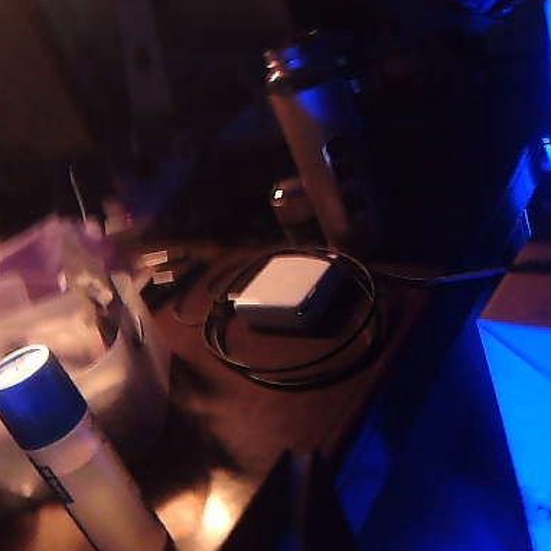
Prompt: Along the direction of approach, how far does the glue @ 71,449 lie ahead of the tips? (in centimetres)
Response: ~16.7 centimetres

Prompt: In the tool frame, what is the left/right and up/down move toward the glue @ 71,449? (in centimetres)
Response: left 15.0 centimetres / down 21.3 centimetres

